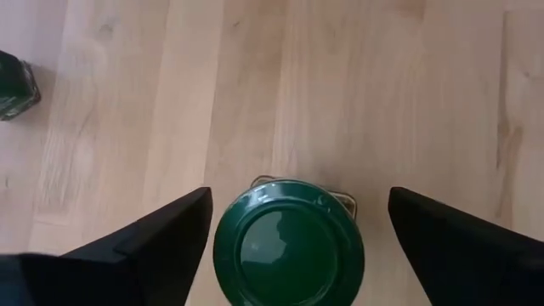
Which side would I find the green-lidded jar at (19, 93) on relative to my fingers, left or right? Left
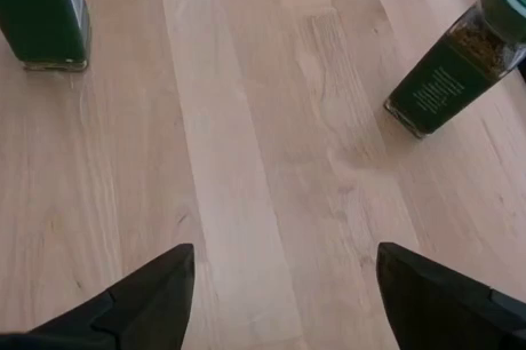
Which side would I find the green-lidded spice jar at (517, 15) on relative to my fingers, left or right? Right
